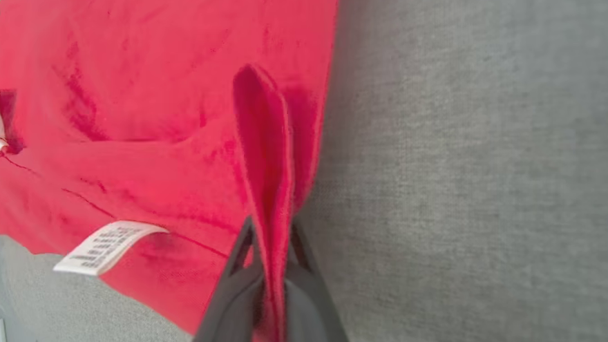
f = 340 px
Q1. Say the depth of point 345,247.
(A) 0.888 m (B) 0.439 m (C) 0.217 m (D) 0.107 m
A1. (D)

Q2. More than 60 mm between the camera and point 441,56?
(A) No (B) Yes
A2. (B)

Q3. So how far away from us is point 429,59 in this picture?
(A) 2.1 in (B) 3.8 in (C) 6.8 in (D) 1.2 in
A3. (B)

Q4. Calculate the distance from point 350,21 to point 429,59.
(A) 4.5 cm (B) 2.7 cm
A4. (B)

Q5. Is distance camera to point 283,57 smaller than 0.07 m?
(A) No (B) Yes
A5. (A)

